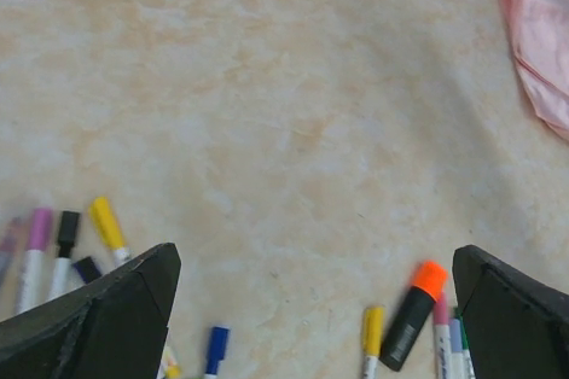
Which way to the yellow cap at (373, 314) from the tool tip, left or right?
right
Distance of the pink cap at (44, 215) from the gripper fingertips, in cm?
25.7
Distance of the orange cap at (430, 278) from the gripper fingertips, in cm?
30.9
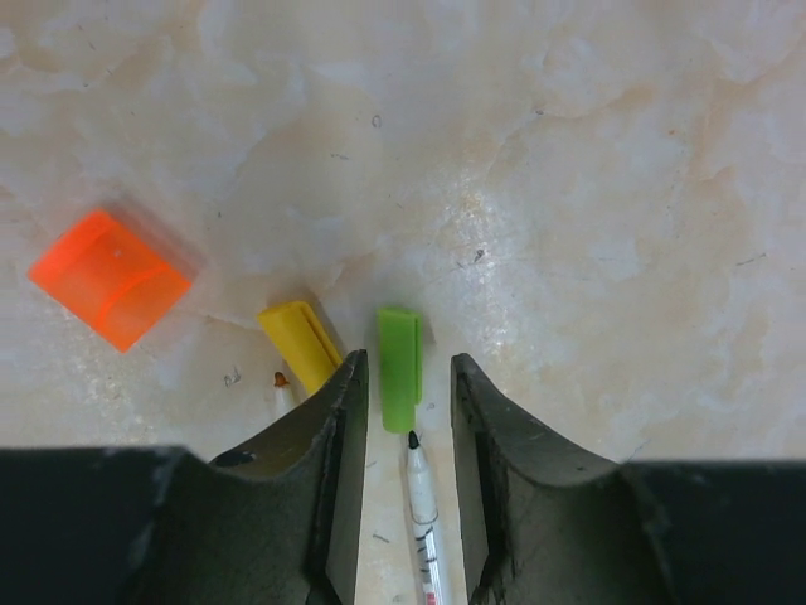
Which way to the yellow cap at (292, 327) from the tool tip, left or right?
left
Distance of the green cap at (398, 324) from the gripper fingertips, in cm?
1.3
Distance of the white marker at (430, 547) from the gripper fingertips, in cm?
7.4
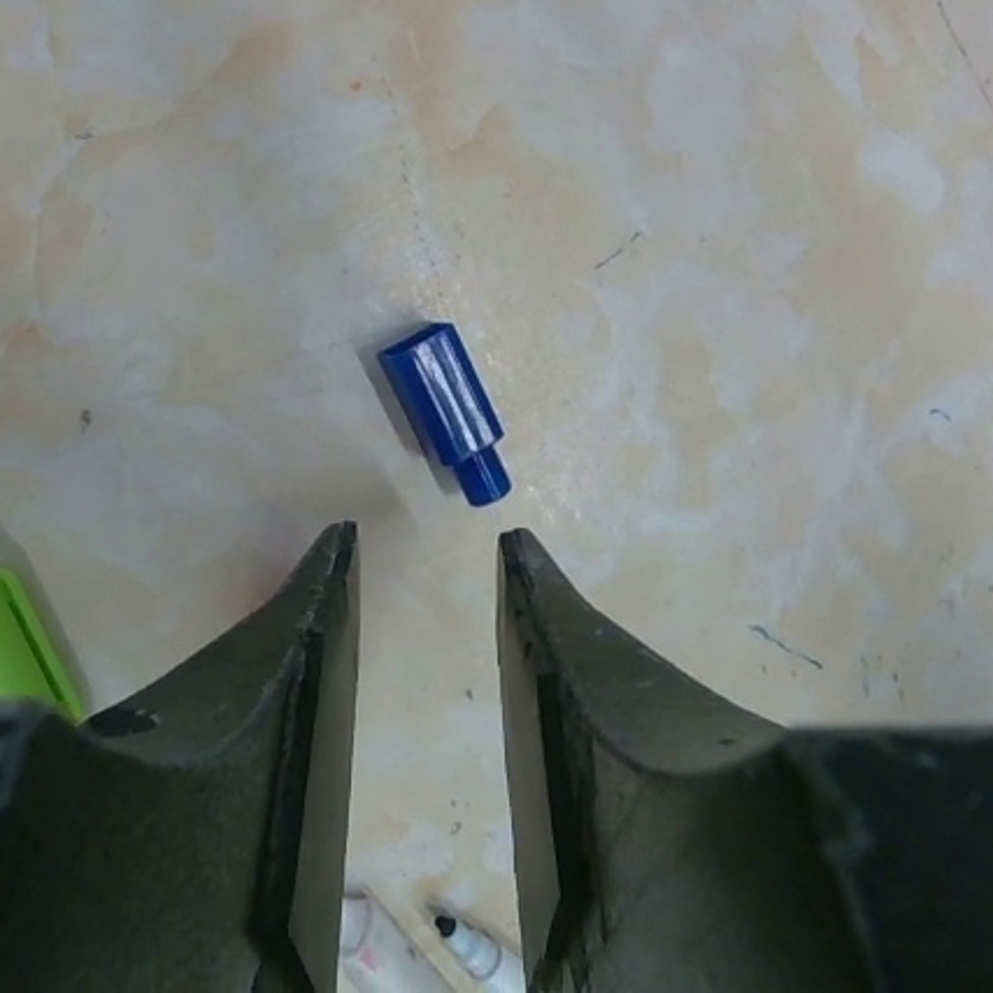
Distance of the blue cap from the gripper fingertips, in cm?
3.2
